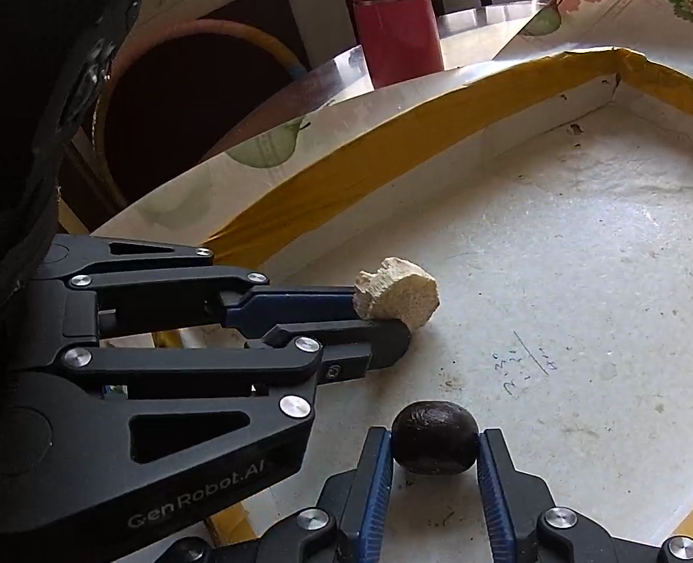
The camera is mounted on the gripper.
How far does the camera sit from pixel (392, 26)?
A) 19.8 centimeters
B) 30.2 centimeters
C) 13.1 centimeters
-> B
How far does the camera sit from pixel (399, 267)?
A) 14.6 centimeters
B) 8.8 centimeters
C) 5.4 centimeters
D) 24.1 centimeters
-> A
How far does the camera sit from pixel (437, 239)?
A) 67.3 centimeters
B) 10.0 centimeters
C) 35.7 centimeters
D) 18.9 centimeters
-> D
